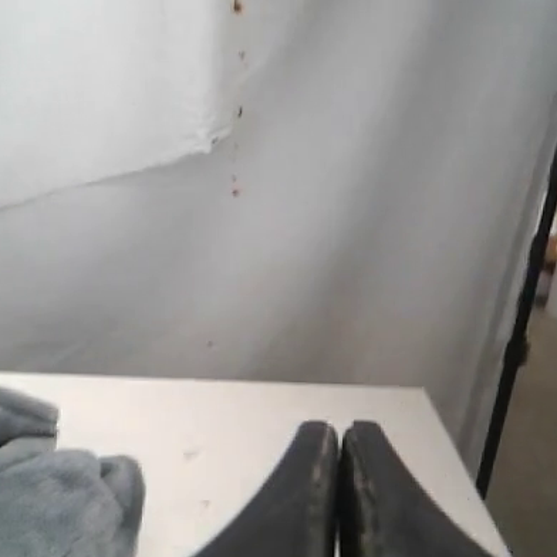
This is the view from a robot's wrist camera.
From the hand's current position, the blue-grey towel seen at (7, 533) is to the left.
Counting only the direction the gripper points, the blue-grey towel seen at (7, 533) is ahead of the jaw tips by 0.271 m.
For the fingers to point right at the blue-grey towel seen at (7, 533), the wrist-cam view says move down.
